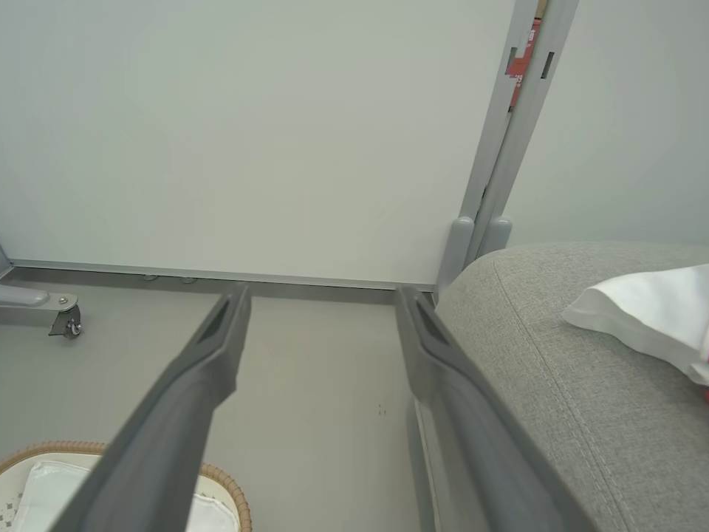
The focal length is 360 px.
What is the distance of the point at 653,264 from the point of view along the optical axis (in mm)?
369

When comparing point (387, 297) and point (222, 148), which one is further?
point (387, 297)

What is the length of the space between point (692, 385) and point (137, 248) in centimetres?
80.6

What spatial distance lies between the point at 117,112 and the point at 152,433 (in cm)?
65.8

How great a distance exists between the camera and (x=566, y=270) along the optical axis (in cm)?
36.7

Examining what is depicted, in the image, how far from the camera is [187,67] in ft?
1.683

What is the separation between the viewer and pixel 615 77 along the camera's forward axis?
0.557 metres

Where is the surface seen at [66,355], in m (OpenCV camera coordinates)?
(-0.545, 0.172, 0.616)

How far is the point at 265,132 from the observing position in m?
0.576

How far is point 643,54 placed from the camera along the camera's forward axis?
539mm

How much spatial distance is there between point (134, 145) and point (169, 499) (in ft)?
2.198

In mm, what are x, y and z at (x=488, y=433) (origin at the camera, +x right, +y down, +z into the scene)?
(23, 29, 66)

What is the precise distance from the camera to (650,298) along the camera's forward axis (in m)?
0.259

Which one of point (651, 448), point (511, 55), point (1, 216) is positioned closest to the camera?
point (651, 448)

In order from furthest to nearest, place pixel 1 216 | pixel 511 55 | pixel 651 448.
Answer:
1. pixel 1 216
2. pixel 511 55
3. pixel 651 448

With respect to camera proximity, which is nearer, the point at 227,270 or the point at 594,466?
the point at 594,466

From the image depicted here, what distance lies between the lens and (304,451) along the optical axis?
21.26 inches

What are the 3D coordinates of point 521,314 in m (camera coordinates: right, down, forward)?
(0.146, 0.043, 0.339)

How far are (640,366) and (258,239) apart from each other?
0.586 metres

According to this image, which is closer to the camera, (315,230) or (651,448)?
(651,448)

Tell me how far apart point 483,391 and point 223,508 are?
1.372 feet

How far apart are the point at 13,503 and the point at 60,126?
1.831 feet

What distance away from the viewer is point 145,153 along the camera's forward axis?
0.582 metres
